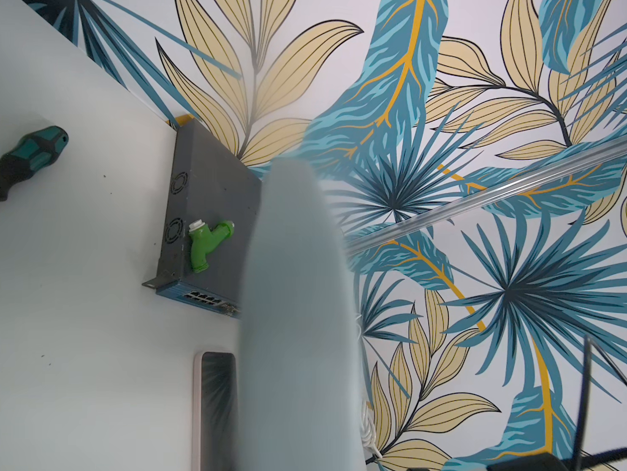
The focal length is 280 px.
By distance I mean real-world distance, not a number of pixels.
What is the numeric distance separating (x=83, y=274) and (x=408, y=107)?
60.0 cm

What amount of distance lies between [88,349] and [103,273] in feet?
0.243

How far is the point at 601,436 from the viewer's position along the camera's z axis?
2.098 ft

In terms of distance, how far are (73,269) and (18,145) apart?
11.8 centimetres

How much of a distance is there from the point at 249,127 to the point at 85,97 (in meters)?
0.267

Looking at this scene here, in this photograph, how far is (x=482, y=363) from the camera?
766mm

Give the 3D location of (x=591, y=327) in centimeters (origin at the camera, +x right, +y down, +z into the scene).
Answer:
(61.5, 19.2, 70.4)

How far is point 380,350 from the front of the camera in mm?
882

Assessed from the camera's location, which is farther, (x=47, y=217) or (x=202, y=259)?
(x=202, y=259)

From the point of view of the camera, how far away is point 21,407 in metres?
0.200

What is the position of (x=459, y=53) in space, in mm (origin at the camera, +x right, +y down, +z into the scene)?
(248, -296, 515)

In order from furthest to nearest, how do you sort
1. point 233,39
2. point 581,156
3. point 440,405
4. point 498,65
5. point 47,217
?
point 581,156 > point 440,405 > point 498,65 > point 233,39 > point 47,217

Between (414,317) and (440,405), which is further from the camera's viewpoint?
(414,317)

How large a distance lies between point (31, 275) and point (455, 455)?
896 mm

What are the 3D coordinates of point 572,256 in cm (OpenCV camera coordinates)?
(63.0, 4.8, 76.8)

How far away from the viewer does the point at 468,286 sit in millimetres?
841

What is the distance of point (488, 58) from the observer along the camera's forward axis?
53.7cm

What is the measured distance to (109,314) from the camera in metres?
0.282

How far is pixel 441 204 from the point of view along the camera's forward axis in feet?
3.031

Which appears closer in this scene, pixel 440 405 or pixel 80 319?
pixel 80 319

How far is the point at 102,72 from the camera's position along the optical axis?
372mm

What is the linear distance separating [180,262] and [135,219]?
0.276 ft

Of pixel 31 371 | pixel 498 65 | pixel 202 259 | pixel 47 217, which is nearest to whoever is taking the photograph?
pixel 31 371
